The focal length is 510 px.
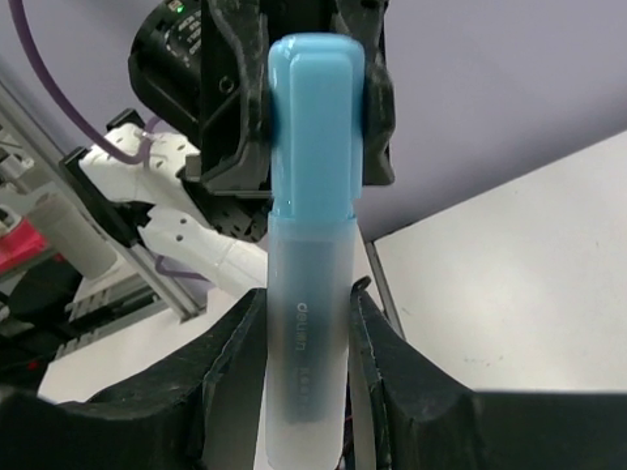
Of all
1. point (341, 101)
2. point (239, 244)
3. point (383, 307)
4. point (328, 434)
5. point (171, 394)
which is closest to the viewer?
point (171, 394)

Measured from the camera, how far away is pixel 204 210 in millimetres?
370

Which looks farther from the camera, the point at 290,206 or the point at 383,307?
the point at 383,307

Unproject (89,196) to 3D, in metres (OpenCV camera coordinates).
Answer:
(-0.218, -0.037, 0.503)

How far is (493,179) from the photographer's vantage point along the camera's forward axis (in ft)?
2.54

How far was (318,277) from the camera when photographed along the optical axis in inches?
5.30

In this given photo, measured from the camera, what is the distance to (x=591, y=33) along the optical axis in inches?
26.12

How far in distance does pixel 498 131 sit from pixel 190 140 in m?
0.55

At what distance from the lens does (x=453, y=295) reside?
2.025 ft

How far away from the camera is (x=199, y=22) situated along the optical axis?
0.27 metres

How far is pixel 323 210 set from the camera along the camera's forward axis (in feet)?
0.43

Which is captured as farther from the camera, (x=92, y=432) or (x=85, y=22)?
(x=85, y=22)

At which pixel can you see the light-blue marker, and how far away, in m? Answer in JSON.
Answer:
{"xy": [314, 242], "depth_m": 0.132}

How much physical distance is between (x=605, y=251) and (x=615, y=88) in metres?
0.29

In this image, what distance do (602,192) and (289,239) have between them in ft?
2.04

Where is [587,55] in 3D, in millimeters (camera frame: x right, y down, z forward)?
(371, -244, 680)

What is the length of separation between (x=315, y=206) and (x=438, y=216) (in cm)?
63.9

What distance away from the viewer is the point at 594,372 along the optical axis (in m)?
0.47
